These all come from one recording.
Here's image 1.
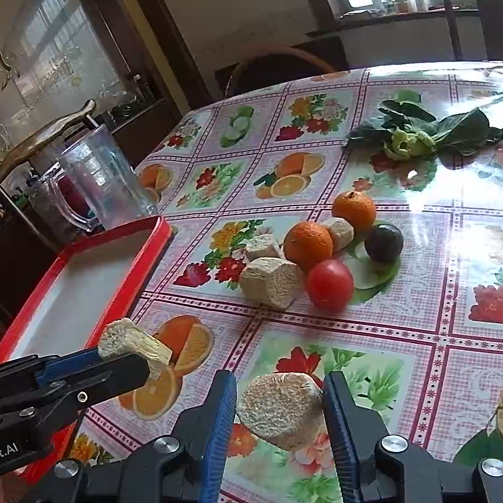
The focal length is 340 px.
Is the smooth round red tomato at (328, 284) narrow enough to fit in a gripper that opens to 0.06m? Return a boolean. True
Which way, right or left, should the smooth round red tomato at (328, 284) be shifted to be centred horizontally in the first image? Left
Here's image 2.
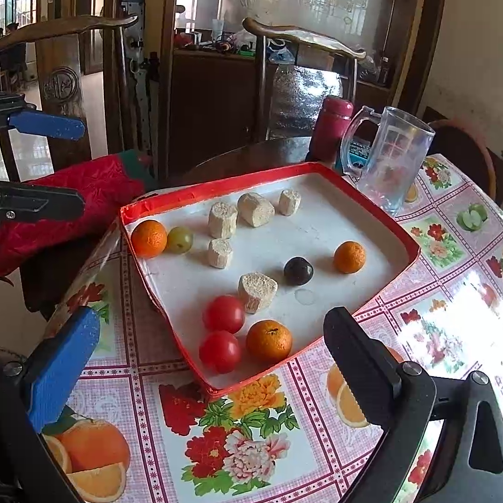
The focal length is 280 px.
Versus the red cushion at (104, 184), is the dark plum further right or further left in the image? Right
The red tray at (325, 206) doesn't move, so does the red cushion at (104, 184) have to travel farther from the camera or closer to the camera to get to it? Closer
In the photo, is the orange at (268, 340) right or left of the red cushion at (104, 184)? Right
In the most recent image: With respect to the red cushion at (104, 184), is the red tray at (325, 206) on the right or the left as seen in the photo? Right
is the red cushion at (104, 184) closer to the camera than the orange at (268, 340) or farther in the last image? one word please Farther
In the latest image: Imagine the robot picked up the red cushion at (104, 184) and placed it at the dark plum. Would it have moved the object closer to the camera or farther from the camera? Closer
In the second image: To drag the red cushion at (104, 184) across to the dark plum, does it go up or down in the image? Down
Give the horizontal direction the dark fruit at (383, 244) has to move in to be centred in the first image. Left
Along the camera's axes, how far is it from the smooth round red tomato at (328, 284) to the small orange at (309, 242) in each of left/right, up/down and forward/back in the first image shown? 0.008m left, 0.030m up, 0.028m forward
